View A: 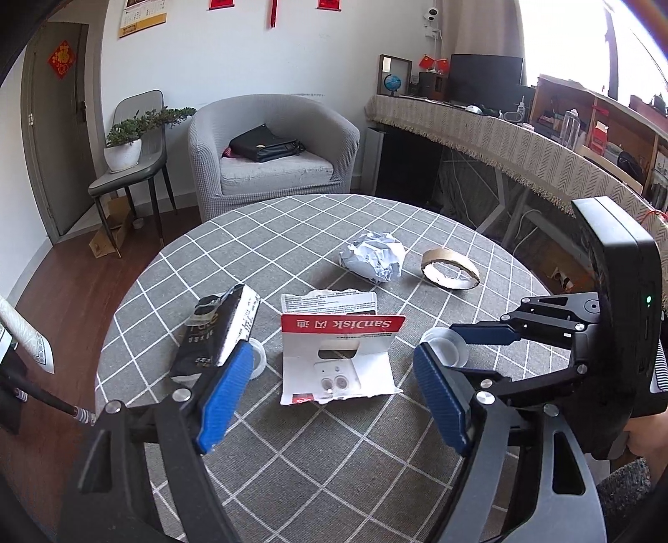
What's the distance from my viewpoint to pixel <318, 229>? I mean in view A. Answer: Around 30.9 centimeters.
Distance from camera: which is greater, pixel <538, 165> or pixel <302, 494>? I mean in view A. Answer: Pixel <538, 165>.
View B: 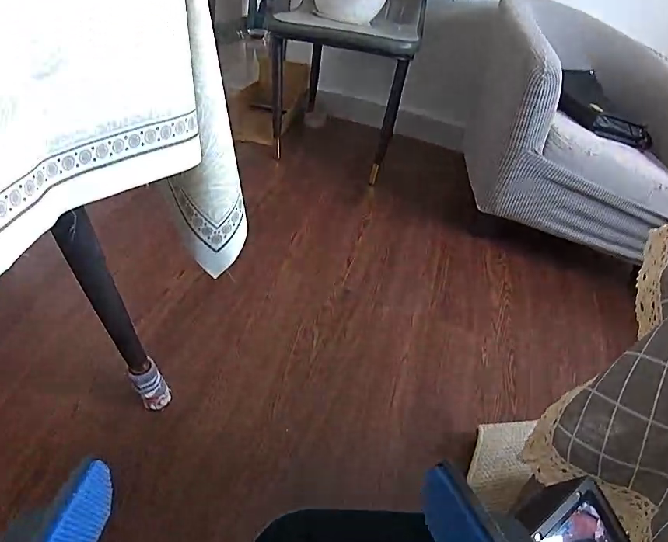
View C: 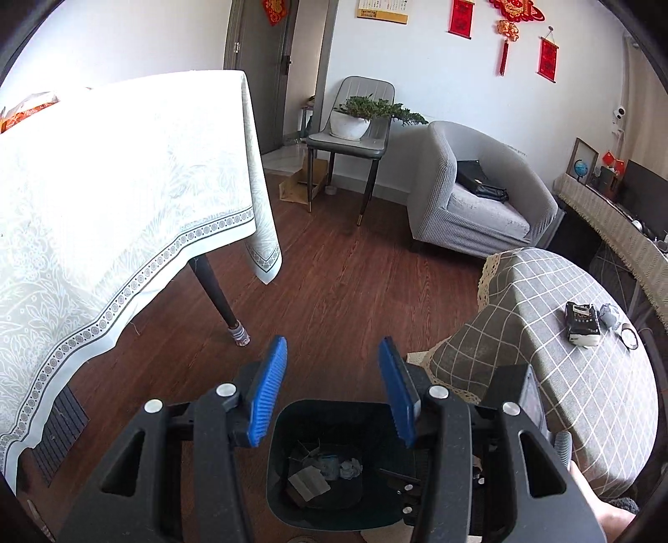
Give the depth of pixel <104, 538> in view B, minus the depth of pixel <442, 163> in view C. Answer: -37.8 centimeters.
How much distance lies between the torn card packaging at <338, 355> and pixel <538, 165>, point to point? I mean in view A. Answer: Around 84.6 centimeters.
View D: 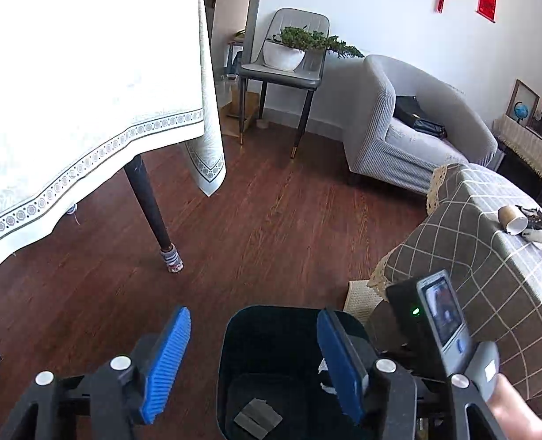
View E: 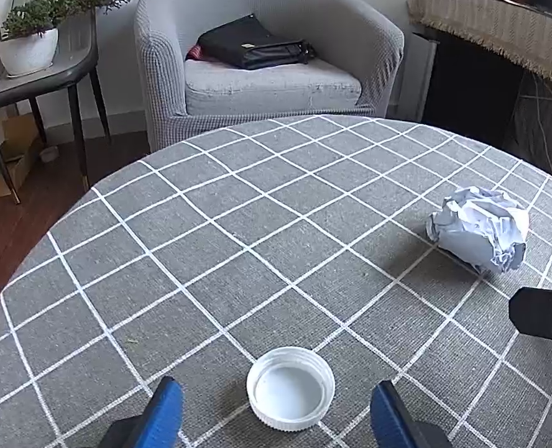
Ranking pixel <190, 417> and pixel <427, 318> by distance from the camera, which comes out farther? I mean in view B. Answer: Pixel <427, 318>.
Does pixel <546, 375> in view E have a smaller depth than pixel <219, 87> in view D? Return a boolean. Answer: True
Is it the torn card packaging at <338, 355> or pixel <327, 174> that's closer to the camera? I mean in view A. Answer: The torn card packaging at <338, 355>.
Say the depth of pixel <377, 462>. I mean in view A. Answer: Around 12.1 centimeters.
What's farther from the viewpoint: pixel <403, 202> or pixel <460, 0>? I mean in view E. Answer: Pixel <460, 0>.
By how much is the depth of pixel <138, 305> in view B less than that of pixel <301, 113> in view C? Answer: 164.7 centimeters.
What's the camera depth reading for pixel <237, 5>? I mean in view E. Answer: Around 124.0 centimeters.
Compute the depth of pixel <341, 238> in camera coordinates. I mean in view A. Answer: Around 29.8 centimeters.
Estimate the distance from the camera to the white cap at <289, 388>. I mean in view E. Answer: Around 13.4 centimeters.
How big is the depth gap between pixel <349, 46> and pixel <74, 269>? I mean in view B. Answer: Around 70.5 centimeters.
